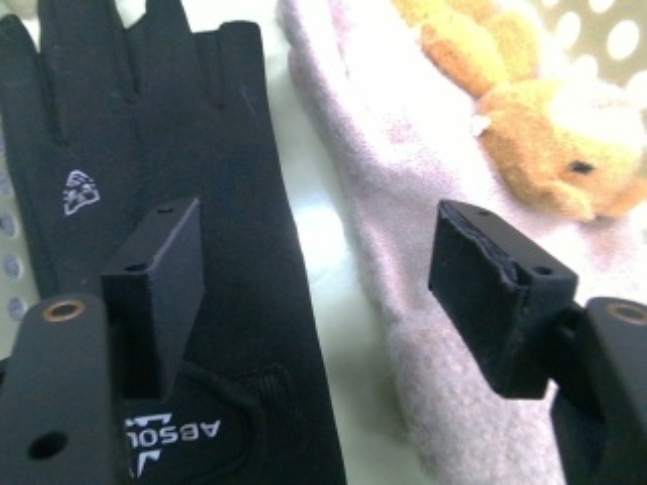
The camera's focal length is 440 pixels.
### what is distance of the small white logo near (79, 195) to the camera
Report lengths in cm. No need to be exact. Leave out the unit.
16

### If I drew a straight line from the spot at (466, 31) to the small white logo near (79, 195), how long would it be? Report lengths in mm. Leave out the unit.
153

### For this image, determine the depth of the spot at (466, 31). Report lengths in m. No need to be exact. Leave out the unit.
0.16

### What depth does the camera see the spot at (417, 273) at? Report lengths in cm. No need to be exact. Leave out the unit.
15

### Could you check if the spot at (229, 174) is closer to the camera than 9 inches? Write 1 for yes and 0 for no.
1

